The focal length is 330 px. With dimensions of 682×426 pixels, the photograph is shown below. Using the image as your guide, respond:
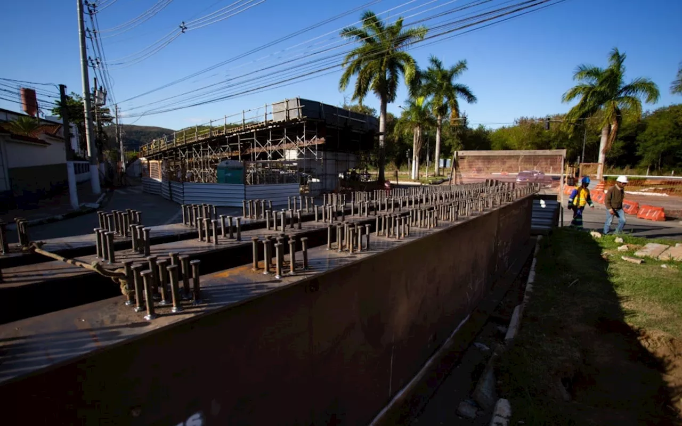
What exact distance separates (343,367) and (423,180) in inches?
1330

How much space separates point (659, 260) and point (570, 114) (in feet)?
84.6

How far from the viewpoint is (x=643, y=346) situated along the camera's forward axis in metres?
4.43

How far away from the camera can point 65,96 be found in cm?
1736

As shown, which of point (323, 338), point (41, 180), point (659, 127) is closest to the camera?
point (323, 338)

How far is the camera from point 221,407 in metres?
1.69

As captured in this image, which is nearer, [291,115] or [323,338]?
[323,338]

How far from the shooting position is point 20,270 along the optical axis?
2037 mm

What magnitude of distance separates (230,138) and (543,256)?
990 inches

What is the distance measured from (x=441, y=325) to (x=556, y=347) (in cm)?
164

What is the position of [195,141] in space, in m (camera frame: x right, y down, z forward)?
(-13.28, -6.55, 29.78)

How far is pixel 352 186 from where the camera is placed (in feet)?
73.5

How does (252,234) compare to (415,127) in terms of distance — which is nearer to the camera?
(252,234)

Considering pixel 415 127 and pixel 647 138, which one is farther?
pixel 647 138

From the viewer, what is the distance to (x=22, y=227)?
2.31m

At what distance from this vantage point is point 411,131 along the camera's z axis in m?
35.9

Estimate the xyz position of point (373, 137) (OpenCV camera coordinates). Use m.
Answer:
(2.80, -6.55, 28.28)

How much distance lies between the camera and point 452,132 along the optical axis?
49.3 metres

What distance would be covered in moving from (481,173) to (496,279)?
9.85 meters

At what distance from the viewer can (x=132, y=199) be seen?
20.7 metres

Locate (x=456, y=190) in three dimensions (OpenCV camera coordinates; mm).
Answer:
(2324, -446, 6562)

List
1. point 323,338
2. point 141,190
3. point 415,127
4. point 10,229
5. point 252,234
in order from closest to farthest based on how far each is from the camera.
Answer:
point 323,338
point 252,234
point 10,229
point 141,190
point 415,127

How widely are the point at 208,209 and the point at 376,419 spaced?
2502 millimetres
